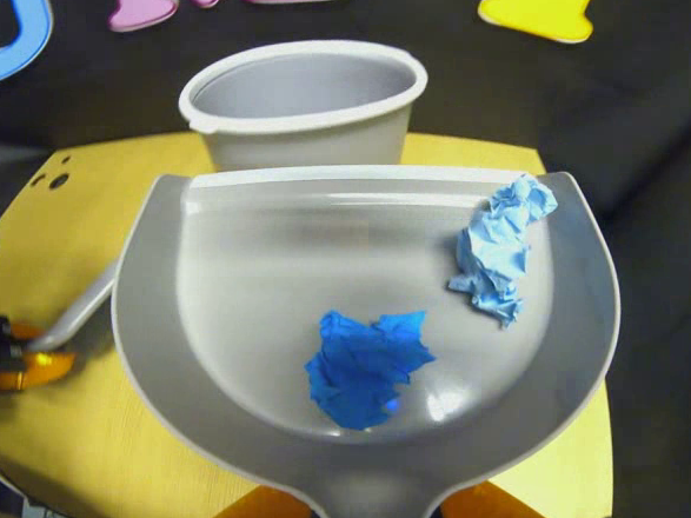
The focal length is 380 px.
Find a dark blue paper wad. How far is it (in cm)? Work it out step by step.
Pixel: (366, 365)
Endpoints: (305, 370), (416, 371)
Apparent size = √((416 - 305)² + (371 - 370)²) = 111 px
Actual size ≈ 4.6 cm
Distance from the camera = focal length × actual size / apparent size = 380 × 4.6 / 111 = 15.7 cm
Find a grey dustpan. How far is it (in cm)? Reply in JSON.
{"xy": [227, 251], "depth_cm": 17.2}
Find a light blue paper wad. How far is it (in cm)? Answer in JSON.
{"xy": [500, 248], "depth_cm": 16.2}
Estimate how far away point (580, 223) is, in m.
0.15
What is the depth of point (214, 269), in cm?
16.9
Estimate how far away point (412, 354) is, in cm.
15.3
